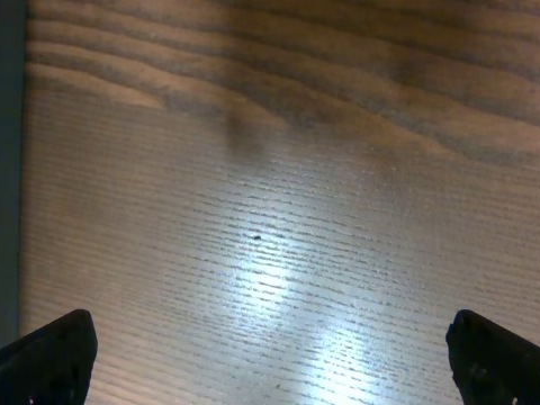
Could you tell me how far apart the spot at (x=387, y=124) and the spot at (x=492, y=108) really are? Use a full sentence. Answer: From the spot at (x=387, y=124) to the spot at (x=492, y=108) it is 4.3 cm.
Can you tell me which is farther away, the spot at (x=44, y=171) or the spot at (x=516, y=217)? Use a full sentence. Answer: Of the spot at (x=44, y=171) and the spot at (x=516, y=217), the one sitting further away is the spot at (x=44, y=171).
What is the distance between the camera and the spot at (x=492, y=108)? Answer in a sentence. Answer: The camera's distance to the spot at (x=492, y=108) comes out to 15.4 cm.
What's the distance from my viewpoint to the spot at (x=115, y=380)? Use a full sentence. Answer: From where the picture was taken, the spot at (x=115, y=380) is about 21.4 cm away.
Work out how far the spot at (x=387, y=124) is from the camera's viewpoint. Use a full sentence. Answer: Measured from the camera, the spot at (x=387, y=124) is 16.2 cm away.
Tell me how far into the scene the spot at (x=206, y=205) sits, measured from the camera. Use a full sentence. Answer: The estimated depth of the spot at (x=206, y=205) from the camera is 18.1 cm.
